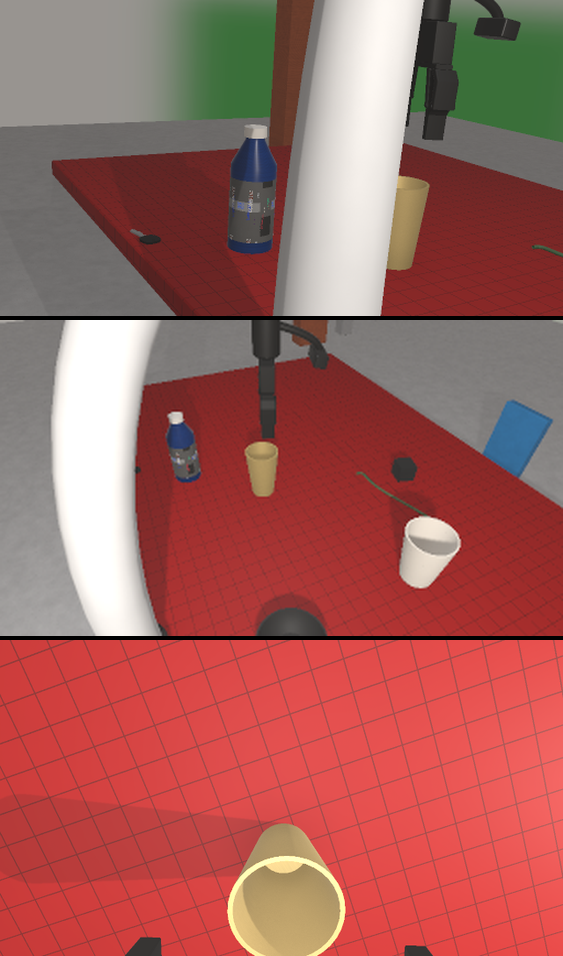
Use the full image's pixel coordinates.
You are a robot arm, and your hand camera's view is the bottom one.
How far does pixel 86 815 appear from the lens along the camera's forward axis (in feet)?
0.99

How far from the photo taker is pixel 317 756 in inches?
11.54

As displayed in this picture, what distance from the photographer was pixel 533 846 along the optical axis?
0.31m

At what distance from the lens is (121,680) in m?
0.28

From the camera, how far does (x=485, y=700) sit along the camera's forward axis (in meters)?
0.28

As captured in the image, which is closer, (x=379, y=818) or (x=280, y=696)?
(x=280, y=696)

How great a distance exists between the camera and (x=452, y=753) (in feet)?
0.96

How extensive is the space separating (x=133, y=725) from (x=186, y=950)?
21.7 cm

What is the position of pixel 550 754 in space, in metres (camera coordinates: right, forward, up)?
(0.236, 0.295, 0.038)

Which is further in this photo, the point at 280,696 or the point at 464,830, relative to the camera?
the point at 464,830

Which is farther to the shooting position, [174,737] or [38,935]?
[38,935]

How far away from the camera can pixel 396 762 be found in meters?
0.29

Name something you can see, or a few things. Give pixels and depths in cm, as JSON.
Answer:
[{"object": "cup", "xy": [286, 897], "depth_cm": 27.1}]

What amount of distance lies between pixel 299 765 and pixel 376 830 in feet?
0.30

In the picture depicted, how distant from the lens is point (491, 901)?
0.32 meters

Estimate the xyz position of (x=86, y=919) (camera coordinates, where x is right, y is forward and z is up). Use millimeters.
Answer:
(-185, 320, -116)

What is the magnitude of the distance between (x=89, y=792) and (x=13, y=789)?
0.07 meters

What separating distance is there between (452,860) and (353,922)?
0.360 ft
